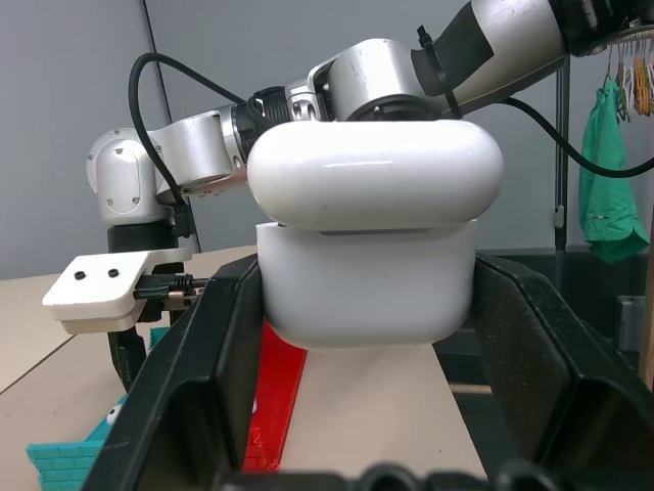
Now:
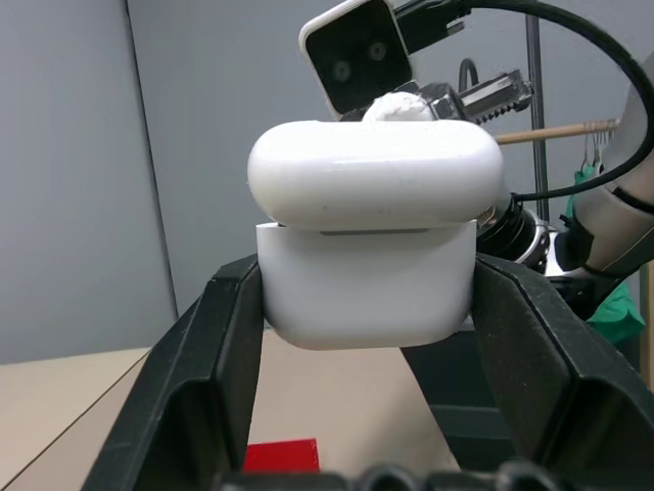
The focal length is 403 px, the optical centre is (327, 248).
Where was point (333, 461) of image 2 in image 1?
hidden
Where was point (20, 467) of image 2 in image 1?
[58, 347]
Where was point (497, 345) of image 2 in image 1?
on the gripper
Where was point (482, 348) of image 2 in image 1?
on the gripper
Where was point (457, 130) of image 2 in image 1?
on the gripper
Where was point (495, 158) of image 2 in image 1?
on the gripper
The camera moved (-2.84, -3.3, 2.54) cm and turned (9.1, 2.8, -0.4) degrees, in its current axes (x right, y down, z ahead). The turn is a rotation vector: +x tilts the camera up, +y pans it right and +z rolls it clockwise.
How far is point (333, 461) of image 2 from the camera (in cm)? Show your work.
Same point in image 1: hidden, so can't triangulate
Depth ≈ 32.1 cm
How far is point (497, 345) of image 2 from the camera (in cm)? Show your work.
Same point in image 1: it moves with the camera, so can't triangulate
Depth ≈ 7.8 cm
